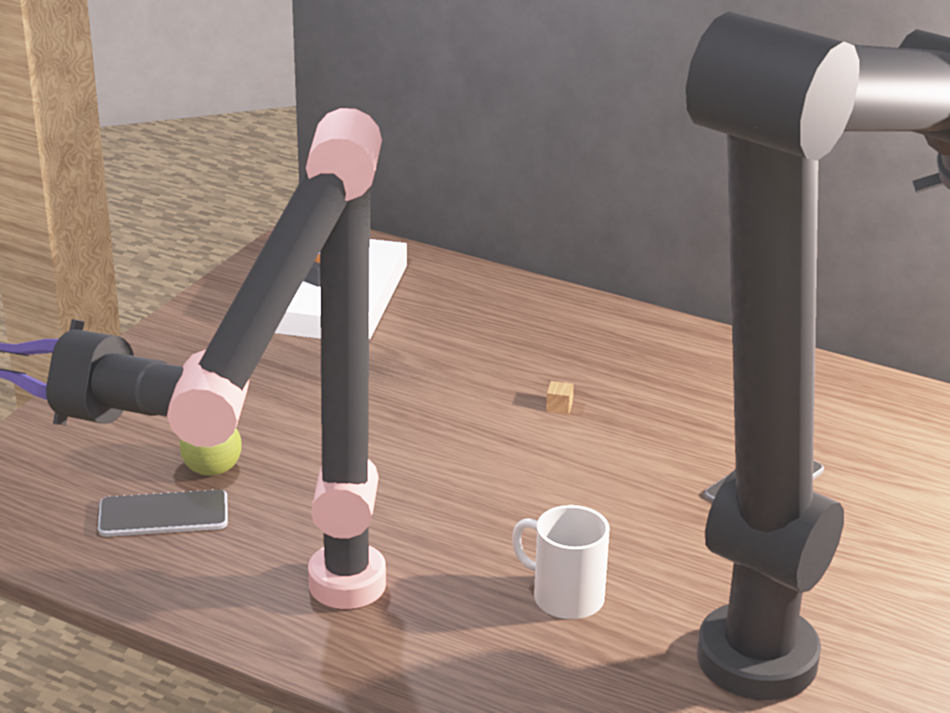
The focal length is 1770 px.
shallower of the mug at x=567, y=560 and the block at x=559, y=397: the mug
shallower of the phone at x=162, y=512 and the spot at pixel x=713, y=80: the spot at pixel x=713, y=80
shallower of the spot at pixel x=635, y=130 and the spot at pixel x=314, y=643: the spot at pixel x=314, y=643
